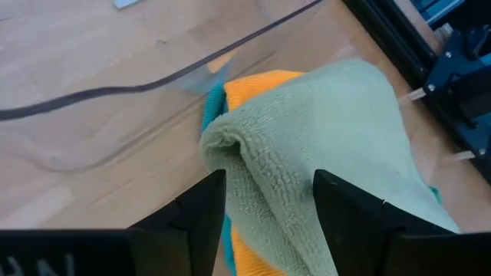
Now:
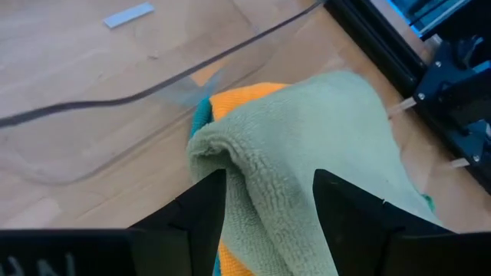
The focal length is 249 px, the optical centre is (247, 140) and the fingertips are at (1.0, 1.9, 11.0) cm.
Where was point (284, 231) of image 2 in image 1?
[296, 225]
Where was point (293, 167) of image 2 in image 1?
[305, 160]
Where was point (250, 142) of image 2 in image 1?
[262, 137]
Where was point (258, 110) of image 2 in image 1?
[272, 100]
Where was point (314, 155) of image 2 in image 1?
[326, 148]
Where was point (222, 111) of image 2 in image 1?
[236, 99]
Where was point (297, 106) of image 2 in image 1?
[311, 98]
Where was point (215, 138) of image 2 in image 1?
[228, 130]
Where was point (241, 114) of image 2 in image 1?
[255, 106]
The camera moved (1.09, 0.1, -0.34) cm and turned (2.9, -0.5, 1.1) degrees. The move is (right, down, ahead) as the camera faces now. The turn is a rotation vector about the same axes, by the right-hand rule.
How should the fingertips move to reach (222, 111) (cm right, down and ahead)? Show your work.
In image 1: (236, 99)
Lens distortion: small
With the camera's turn undone = (236, 99) rotated by (-2.9, 0.5, -1.1) degrees = (238, 112)
Disparity in x = 238 - 222 = 16 px
Pixels from centre = 238 - 247 = -9 px
Depth = (focal length * move right - pixels from centre * move ahead) / disparity = (249 * 1.09 - (-9) * (-0.34)) / 16 = (271.41 - 3.06) / 16 = 268.35 / 16 = 16.8 cm
Right of the camera = (x - centre x) * depth / focal length = (222 - 247) * 16.8 / 249 = -1.7 cm
Down from the camera = (y - centre y) * depth / focal length = (111 - 140) * 16.8 / 249 = -2.0 cm
From the fingertips = (right, down, depth) - fingertips = (-1.7, -2.0, 16.8) - (1.0, 1.9, 11.0) = (-2.7, -3.9, 5.8) cm
Between the fingers? no
